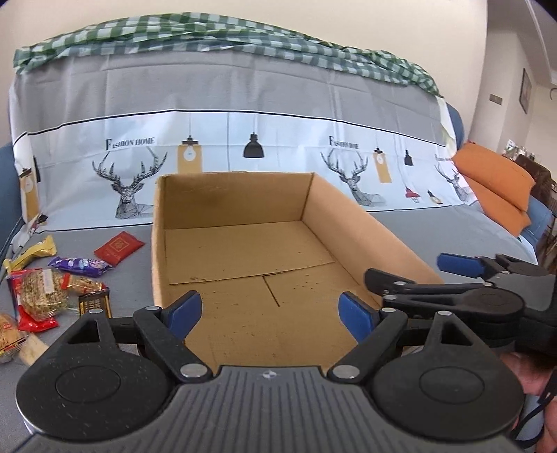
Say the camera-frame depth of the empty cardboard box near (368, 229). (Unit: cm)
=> Around 35.7 centimetres
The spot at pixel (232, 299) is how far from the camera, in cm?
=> Around 32.8 centimetres
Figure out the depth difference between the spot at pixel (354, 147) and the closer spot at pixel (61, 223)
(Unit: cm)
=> Around 34.8 centimetres
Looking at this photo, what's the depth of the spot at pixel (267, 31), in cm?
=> Around 58.6 centimetres
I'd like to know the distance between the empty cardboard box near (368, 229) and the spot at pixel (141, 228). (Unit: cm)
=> Around 40.6 centimetres
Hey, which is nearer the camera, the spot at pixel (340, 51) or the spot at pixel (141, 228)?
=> The spot at pixel (141, 228)
